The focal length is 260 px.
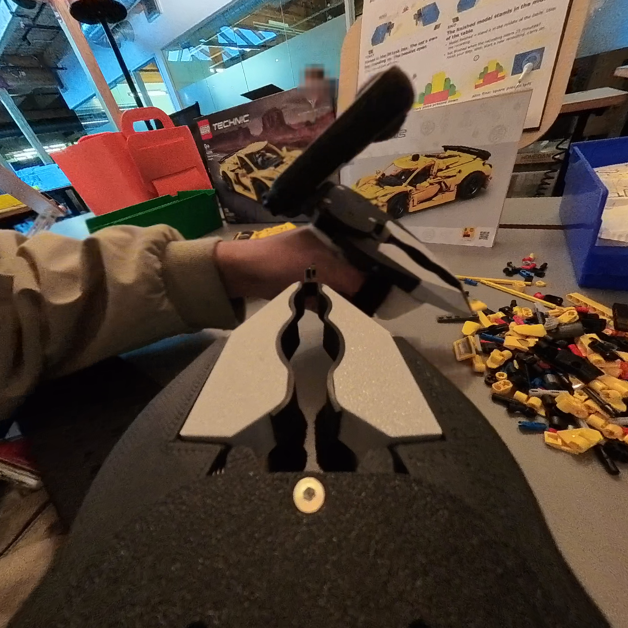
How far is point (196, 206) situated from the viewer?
710mm

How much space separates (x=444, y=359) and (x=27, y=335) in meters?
0.36

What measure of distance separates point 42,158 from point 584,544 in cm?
759.5

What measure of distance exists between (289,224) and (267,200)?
1.313 ft

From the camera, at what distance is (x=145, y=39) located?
4552mm

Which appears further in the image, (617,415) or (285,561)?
(617,415)

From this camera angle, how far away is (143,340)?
0.26m

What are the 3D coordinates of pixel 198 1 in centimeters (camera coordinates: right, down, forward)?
(-165.9, -449.8, 379.2)

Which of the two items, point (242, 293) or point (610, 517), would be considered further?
point (242, 293)

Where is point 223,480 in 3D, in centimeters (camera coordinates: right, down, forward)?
(-1.8, 3.3, 5.2)

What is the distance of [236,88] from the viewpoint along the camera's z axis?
435.8 centimetres

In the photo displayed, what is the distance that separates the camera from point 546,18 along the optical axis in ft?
1.09

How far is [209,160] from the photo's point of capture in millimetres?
706

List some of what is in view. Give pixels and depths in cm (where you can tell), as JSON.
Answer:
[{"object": "green tray", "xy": [156, 214], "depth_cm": 63.5}, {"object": "orange bag", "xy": [136, 163], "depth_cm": 75.5}, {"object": "yellow brick", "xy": [477, 305]}, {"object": "set box", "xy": [258, 159], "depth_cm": 64.0}, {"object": "booklet", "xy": [438, 176], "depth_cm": 41.5}]

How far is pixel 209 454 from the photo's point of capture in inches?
2.37

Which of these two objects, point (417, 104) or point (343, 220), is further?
point (417, 104)

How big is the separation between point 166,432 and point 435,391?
0.236 ft

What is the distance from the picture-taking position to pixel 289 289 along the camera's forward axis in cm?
12.3
